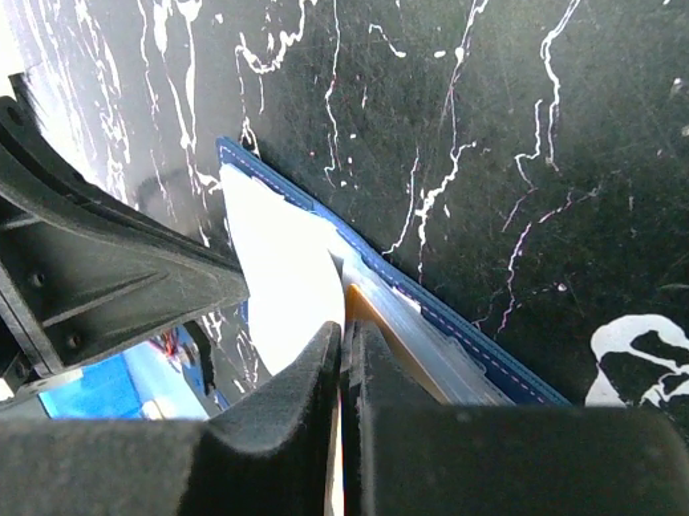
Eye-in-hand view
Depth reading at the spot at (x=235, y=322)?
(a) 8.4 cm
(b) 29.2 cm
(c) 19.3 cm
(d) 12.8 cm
(b)
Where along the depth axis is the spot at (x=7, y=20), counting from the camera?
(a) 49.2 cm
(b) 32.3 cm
(a)
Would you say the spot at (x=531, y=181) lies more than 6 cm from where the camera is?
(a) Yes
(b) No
(a)
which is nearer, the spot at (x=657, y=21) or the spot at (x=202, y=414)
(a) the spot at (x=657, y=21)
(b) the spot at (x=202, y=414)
(a)
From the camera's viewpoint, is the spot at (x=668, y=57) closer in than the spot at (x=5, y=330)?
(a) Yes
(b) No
(a)
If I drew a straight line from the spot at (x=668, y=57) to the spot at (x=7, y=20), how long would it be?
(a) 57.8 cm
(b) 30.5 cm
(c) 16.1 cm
(a)
